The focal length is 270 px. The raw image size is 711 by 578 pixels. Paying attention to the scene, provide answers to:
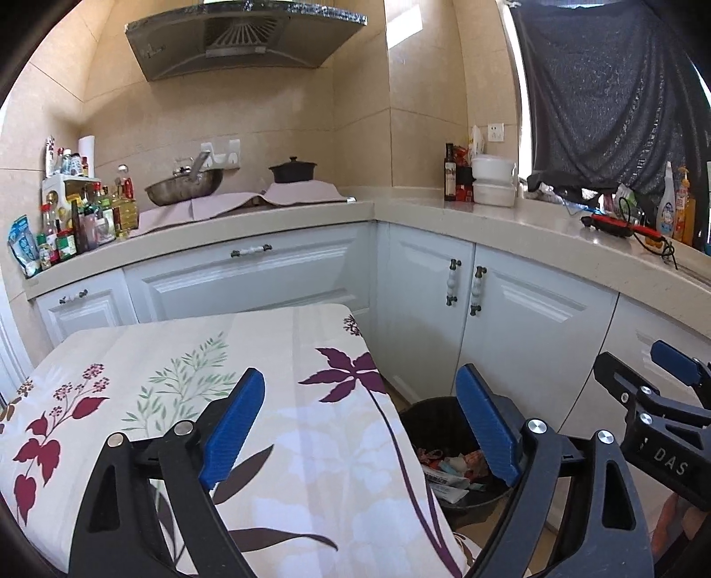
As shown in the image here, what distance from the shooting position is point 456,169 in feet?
3.016

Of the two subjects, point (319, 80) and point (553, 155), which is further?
point (319, 80)

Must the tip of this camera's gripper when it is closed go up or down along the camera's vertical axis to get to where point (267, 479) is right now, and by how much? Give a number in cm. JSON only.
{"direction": "down", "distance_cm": 13.0}

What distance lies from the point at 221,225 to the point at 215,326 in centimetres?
30.5

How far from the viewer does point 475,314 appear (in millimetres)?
583

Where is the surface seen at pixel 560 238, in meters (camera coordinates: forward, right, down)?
(0.355, 0.334, -0.100)

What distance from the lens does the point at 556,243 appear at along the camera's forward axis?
14.39 inches

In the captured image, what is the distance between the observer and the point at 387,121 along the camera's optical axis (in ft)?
2.798

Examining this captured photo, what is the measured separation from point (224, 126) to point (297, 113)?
14.16 inches

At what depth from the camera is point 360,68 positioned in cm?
87.9

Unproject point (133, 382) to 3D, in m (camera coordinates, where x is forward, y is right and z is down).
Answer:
(0.296, -0.348, 0.129)

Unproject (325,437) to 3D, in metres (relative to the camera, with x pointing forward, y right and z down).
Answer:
(0.250, -0.034, 0.141)

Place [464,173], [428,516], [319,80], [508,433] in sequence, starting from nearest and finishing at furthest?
[508,433] < [428,516] < [464,173] < [319,80]

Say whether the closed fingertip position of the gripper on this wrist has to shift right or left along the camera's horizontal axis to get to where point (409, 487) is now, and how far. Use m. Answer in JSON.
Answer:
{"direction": "right", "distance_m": 0.044}

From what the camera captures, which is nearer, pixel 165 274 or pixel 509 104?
pixel 165 274

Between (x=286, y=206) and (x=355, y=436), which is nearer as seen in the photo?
(x=355, y=436)

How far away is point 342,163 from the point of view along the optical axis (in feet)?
3.972

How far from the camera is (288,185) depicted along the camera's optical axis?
2.889ft

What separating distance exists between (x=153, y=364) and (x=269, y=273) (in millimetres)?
462

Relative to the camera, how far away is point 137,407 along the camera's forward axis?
25.2 centimetres

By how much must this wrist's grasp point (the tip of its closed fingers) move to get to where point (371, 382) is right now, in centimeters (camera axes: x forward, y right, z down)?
(19.9, 1.6, 7.0)

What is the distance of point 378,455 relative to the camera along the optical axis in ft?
0.746

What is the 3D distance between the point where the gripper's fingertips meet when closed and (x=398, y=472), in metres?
0.150

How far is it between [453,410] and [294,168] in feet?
3.080

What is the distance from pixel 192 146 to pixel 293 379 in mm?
1173

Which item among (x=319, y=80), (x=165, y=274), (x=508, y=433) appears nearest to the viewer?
(x=508, y=433)

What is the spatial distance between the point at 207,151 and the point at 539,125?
3.981 ft
